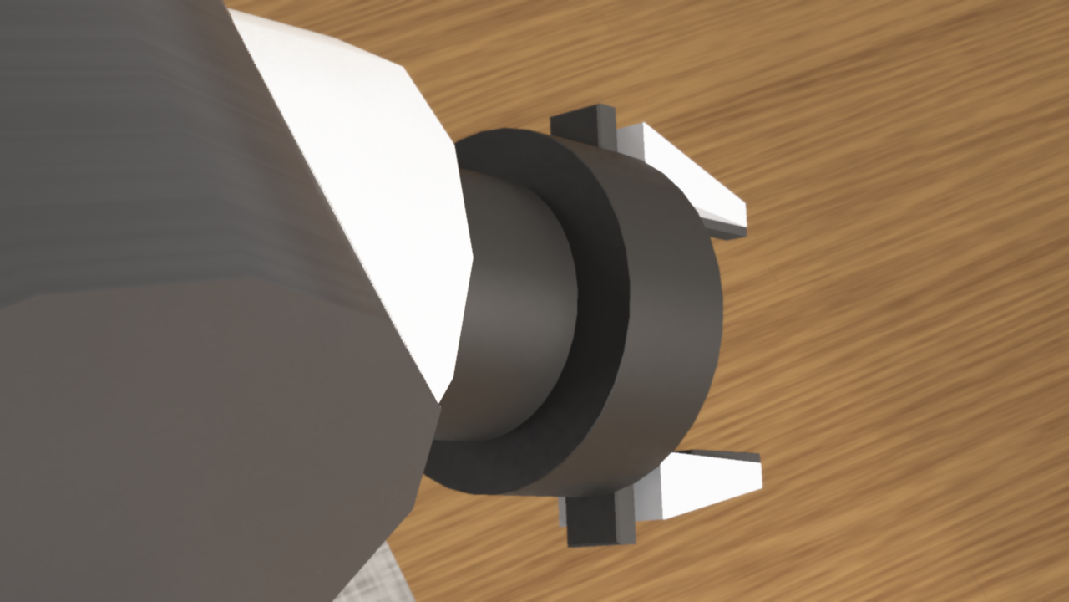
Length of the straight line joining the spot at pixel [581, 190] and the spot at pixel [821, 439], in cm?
146.1
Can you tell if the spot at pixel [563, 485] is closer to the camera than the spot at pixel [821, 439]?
yes
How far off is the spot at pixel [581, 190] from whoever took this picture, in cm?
32.6
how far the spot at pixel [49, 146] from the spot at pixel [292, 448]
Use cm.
5.2
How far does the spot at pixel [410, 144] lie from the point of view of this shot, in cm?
27.3
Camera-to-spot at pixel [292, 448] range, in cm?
22.6
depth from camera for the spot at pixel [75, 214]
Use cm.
19.0
